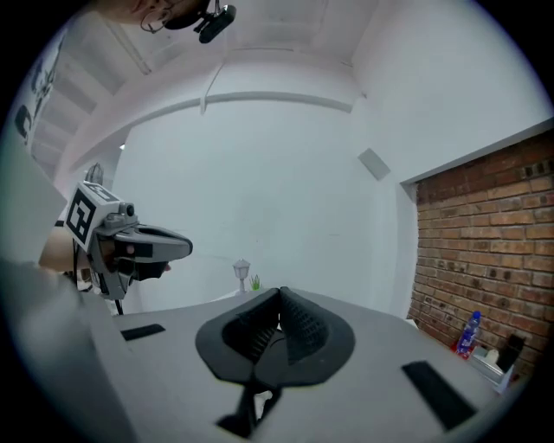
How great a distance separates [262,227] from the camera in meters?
0.83

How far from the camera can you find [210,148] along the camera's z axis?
87.0 centimetres

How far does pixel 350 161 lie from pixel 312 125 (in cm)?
42.6

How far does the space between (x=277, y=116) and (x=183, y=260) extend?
1336mm

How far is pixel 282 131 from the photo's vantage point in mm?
906

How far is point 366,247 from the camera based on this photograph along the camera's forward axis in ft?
2.80

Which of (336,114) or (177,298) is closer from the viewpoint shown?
(177,298)

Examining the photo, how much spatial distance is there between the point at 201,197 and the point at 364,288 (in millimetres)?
1377

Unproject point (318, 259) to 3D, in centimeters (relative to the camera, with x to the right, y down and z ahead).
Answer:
(25.9, 25.9, 83.0)

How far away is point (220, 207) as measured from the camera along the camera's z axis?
2.736 feet

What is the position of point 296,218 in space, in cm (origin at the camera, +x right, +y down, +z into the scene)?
(11.4, -1.1, 84.9)

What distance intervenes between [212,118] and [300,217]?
3.694ft

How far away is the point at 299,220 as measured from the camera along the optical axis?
848mm

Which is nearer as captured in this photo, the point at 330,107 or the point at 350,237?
the point at 350,237

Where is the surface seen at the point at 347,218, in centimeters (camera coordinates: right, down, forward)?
(48.6, -1.2, 86.6)

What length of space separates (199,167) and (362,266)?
1415 mm

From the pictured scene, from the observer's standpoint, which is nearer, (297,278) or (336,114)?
(297,278)

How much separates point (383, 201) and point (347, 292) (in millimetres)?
736

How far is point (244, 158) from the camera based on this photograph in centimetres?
87.1

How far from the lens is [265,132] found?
0.90 meters

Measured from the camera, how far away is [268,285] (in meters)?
0.80
